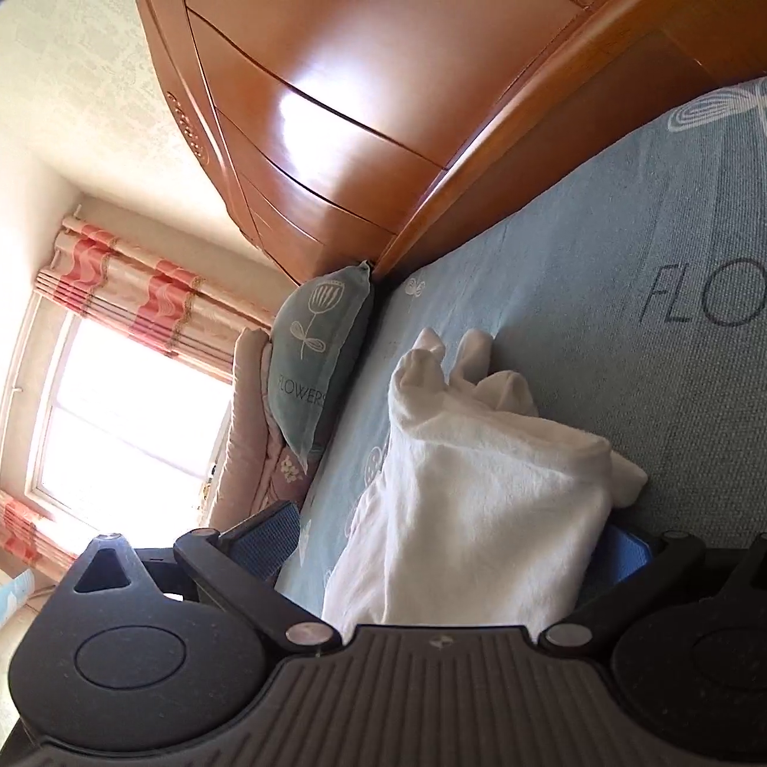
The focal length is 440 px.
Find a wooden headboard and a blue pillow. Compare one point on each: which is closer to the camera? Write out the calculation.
Wooden headboard: pixel (382, 131), depth ≈ 35.2 cm
Blue pillow: pixel (320, 325), depth ≈ 85.3 cm
Compare the depths: 35.2 < 85.3
Closer to the camera: wooden headboard
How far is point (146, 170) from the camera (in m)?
1.287
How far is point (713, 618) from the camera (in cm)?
5.3
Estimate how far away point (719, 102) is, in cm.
12.3
